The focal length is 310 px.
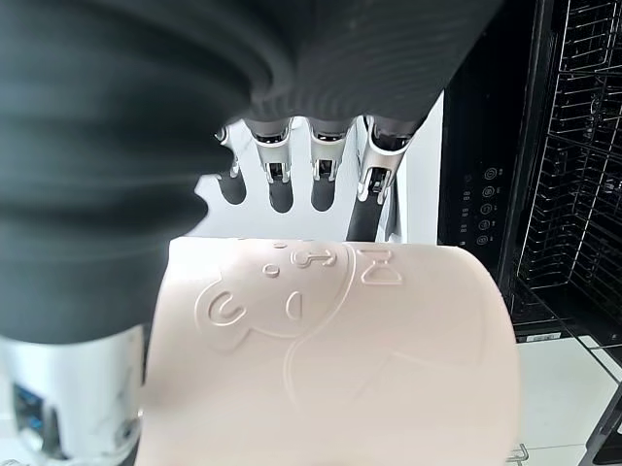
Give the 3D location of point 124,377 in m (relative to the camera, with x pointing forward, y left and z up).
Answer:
(0.066, 0.037, -0.027)

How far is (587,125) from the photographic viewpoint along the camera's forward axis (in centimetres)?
39.9

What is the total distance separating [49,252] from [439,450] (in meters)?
0.10

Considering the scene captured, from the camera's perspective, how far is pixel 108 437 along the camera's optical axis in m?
0.07

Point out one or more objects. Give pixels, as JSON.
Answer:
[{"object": "mug wall", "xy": [331, 358]}]

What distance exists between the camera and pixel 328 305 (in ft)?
0.33

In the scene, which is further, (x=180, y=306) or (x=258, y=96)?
(x=180, y=306)

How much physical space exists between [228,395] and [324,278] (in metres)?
0.05

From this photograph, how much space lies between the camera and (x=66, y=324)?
55 millimetres

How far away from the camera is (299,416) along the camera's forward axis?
0.09m

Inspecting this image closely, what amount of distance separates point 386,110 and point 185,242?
82 millimetres

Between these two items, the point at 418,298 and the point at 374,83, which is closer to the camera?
the point at 374,83

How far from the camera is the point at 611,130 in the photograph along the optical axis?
0.40m

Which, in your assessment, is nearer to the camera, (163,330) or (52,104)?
(52,104)

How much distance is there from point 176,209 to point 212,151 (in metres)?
0.01

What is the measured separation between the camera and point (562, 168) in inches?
16.84

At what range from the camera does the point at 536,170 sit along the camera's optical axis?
0.42 m

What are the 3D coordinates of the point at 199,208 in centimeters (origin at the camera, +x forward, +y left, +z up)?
(6.7, 2.1, 0.9)
